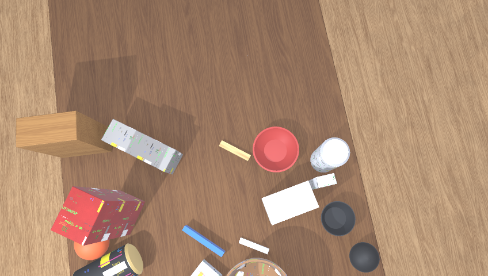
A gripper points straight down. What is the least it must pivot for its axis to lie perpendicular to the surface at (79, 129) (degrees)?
90
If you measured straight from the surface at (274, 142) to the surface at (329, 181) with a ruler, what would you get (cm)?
17.6
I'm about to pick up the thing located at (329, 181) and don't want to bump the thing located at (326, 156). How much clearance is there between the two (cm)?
1.1
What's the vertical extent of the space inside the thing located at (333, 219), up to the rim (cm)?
2.8
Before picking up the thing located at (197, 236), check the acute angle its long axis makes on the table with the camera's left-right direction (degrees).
33
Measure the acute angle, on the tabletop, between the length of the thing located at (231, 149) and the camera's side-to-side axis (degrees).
28
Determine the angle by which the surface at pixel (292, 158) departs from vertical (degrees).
43
